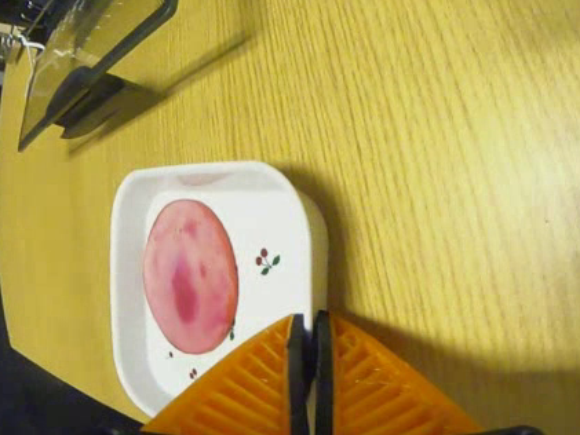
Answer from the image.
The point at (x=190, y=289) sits 8.0 inches from the camera.
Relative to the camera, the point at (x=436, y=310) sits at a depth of 5.5 inches.
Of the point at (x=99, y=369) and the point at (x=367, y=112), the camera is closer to the point at (x=367, y=112).
